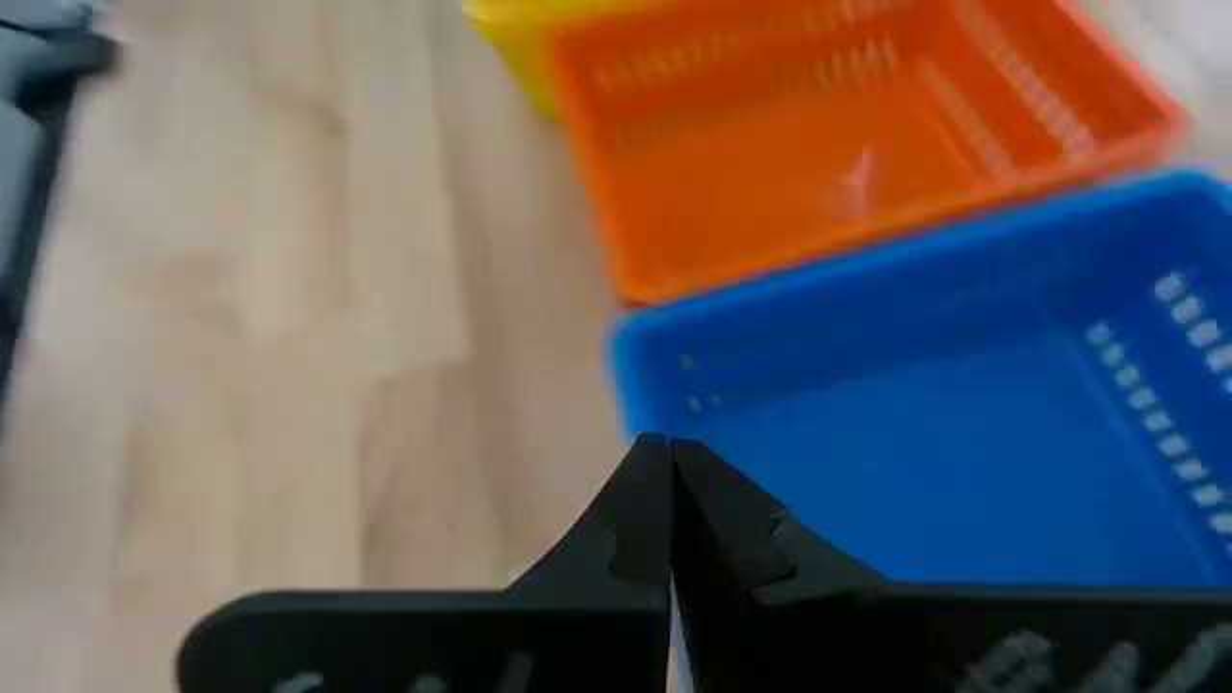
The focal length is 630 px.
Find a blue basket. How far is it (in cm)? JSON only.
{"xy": [959, 385], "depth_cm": 20.2}
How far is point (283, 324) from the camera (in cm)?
25.5
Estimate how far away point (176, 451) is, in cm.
23.5
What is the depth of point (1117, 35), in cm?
26.4
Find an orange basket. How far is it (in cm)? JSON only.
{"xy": [797, 128], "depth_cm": 25.9}
